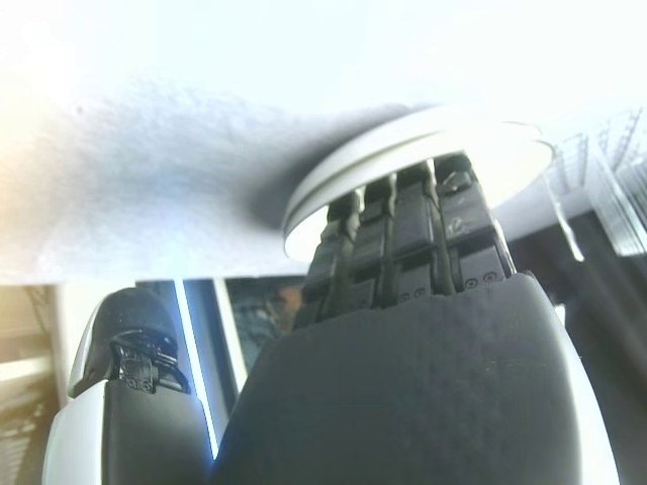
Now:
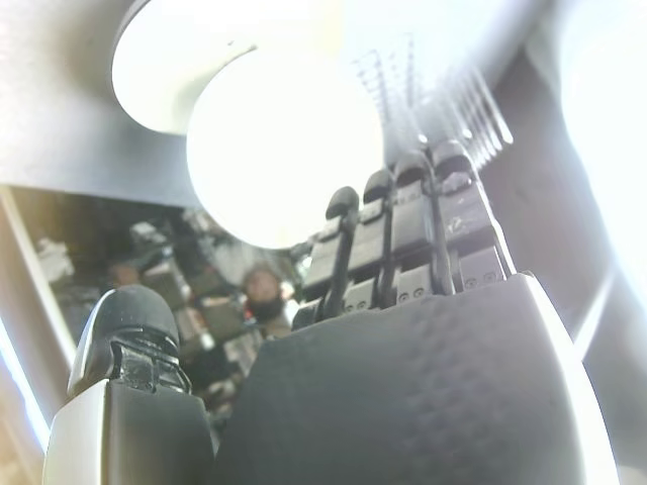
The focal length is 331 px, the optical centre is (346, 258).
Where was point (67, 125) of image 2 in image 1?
[250, 243]
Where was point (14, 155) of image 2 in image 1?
[209, 265]
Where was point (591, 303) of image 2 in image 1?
out of view
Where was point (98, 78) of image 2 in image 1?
[276, 210]
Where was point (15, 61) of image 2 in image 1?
[210, 213]
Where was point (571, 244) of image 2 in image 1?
out of view
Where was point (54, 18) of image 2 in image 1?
[240, 181]
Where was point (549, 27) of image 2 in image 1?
out of view
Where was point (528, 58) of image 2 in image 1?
out of view
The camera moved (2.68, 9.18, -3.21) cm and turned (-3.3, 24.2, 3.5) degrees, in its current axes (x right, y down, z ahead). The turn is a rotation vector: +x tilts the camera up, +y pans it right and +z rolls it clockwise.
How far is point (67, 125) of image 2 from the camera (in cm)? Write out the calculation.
In image 1: (250, 243)
Lens distortion: small
Corrected for the turn = (250, 243) rotated by (3.3, -24.2, -3.5) degrees = (62, 230)
Shift in y = 230 - 125 = 105 px
Pixels from centre = 230 - 258 = -28 px
Depth = (focal length * move down - pixels from centre * move ahead) / shift = (331 * 9.18 - (-28) * (-3.21)) / 105 = (3038.58 - 89.88) / 105 = 2948.7 / 105 = 28.1 cm
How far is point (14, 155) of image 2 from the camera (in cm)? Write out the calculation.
In image 1: (209, 265)
Lens distortion: too large to triangulate
Estimated depth ≈ 27.8 cm
